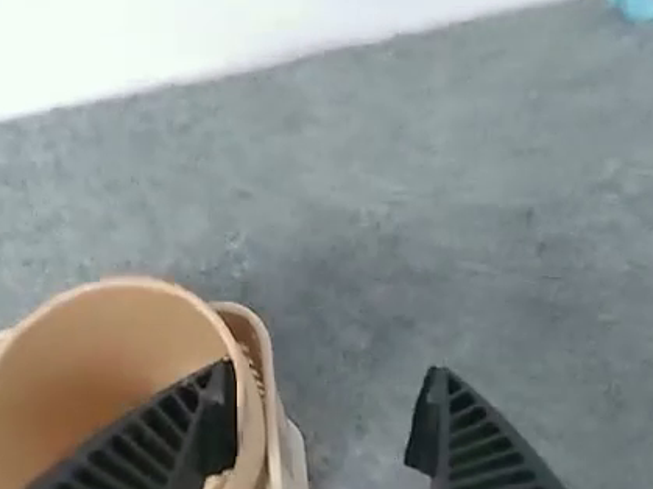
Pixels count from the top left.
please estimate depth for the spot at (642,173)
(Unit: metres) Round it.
0.43 metres

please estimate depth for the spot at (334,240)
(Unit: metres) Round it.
0.44 metres

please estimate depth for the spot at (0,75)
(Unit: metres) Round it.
0.50 metres

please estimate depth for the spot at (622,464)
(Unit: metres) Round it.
0.36 metres

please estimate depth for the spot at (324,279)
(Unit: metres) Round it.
0.42 metres

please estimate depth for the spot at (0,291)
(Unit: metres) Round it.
0.45 metres

